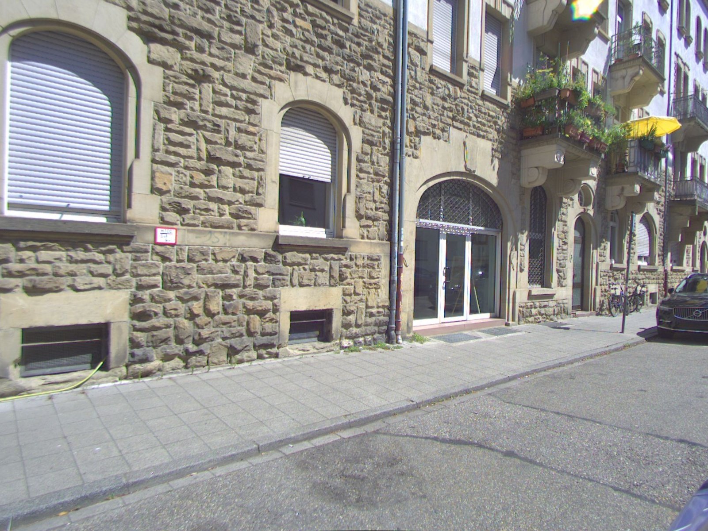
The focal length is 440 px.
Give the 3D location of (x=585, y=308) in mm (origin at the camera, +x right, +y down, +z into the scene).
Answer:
(7593, 1345, 14158)

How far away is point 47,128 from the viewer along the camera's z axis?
4.96m

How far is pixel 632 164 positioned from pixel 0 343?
1619 cm

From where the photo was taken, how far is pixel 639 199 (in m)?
15.6

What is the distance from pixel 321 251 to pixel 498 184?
5375 millimetres

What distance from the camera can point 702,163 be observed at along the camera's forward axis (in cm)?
2242

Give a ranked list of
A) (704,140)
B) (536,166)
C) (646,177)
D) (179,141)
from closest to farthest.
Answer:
(179,141) → (536,166) → (646,177) → (704,140)

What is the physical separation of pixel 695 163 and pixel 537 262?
16.1 metres

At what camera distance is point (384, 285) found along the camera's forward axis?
793cm

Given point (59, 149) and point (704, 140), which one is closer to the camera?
point (59, 149)

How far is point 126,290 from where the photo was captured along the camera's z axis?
5.26m

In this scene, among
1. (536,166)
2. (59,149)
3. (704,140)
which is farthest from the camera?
(704,140)

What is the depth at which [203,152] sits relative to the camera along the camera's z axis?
19.1 ft

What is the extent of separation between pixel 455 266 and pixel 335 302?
457cm

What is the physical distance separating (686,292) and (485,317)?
5206mm

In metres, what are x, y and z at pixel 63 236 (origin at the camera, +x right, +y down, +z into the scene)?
(-3.11, -0.30, 4.83)

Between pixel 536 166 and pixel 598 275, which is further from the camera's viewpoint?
pixel 598 275

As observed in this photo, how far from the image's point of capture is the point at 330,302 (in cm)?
713

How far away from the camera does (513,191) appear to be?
1073 centimetres

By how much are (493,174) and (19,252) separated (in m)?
8.86

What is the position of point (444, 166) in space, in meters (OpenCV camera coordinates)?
(1.88, -1.97, 9.00)

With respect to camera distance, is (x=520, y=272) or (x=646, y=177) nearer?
(x=520, y=272)

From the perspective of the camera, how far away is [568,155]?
10426 mm
